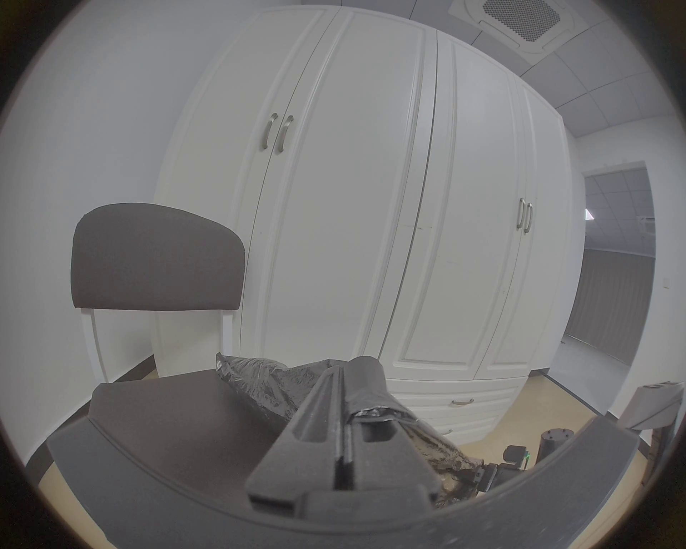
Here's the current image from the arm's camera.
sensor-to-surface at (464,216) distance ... 442 millimetres
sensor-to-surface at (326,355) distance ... 492 millimetres
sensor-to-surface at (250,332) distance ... 475 millimetres
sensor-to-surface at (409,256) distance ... 455 millimetres
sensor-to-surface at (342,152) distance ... 408 millimetres
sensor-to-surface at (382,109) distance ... 388 millimetres
